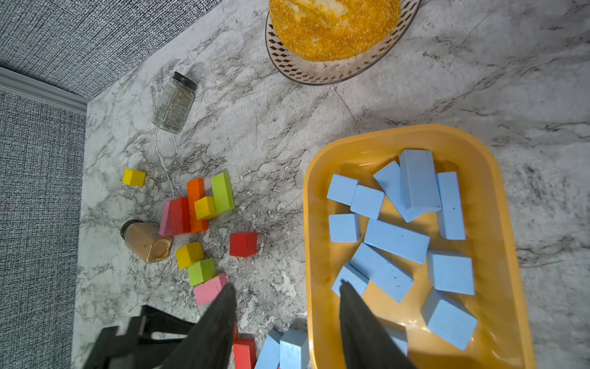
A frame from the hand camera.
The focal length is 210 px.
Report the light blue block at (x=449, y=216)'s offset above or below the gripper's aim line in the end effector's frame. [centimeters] Move 3.0cm down.
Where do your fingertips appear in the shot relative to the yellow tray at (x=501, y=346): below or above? In the shot, the fingertips are above the yellow tray at (x=501, y=346).
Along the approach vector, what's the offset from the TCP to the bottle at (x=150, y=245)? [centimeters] Looks like 21.9cm.
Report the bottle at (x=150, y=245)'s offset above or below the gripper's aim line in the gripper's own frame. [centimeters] It's 17.8cm down.
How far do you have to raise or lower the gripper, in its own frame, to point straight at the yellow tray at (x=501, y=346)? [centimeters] The yellow tray is 10.1cm down.
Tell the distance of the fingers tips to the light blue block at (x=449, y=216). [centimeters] About 18.7cm straight-line.
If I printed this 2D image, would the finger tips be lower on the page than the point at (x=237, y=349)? No.
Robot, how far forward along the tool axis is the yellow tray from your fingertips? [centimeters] 3.2cm along the approach axis.
